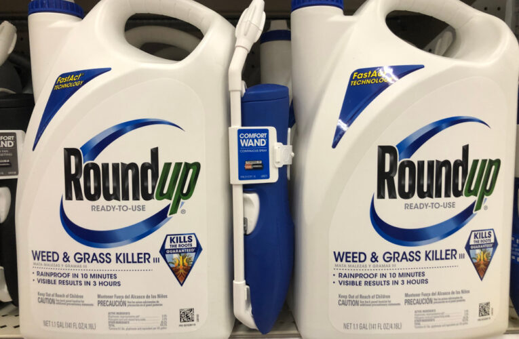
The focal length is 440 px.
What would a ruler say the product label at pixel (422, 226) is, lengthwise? about 9.3 inches
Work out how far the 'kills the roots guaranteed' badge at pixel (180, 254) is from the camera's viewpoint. about 15.8 inches
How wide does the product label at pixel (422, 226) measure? about 6.2 inches
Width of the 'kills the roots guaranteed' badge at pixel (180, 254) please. about 1.4 inches
